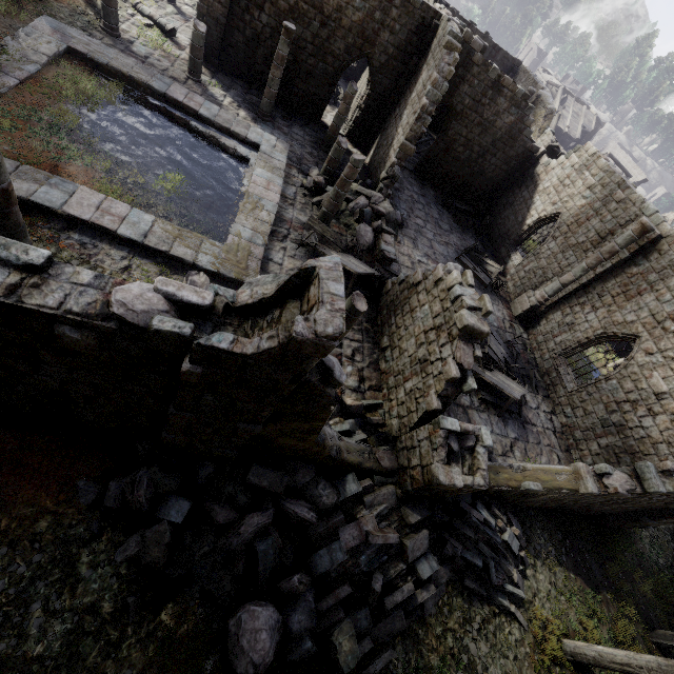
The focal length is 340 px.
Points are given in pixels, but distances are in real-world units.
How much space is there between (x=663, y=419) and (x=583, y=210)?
10.7m

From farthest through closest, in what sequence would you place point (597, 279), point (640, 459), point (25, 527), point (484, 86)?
point (484, 86)
point (597, 279)
point (640, 459)
point (25, 527)

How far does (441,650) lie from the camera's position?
759 centimetres

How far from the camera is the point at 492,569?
885 cm

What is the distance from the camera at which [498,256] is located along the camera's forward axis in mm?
21578

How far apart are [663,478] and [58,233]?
58.2 ft

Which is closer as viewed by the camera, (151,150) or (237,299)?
(237,299)

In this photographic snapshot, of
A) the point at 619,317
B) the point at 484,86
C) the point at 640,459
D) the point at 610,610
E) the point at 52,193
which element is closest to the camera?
the point at 52,193

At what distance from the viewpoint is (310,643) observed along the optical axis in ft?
20.2

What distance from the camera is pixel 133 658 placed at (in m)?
5.26

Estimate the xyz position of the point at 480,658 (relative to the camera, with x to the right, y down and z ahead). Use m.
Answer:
(3.38, 7.57, 7.93)

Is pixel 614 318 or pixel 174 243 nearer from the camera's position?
pixel 174 243

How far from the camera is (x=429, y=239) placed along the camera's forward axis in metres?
18.5

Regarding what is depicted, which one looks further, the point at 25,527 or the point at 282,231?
the point at 282,231

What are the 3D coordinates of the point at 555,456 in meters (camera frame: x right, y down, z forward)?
(8.89, 4.86, 13.70)

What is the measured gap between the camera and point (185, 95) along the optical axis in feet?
47.1

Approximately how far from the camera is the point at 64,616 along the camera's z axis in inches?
203

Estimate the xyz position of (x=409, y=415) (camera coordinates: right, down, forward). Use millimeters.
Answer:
(2022, 2199, 9445)

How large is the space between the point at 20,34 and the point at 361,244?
46.1 feet

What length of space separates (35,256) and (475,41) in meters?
21.6

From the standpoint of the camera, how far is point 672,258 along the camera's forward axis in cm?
1310

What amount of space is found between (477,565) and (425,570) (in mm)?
1923

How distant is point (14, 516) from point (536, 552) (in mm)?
13318
